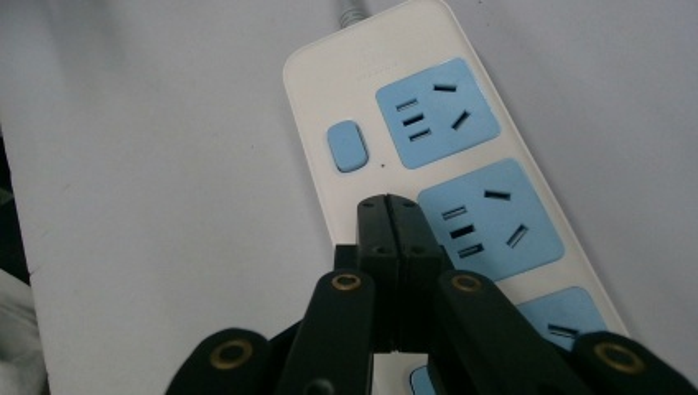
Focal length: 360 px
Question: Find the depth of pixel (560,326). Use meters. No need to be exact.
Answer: About 0.10 meters from the camera.

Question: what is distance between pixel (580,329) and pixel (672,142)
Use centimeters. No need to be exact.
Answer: They're about 9 centimeters apart.

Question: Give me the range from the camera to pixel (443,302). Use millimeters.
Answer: 67 millimeters, roughly.

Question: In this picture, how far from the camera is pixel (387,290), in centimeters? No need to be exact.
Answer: Somewhere near 7 centimeters.

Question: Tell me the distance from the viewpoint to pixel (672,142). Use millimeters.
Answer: 130 millimeters from the camera.

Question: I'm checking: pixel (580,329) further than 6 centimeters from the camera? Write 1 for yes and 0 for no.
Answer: 1

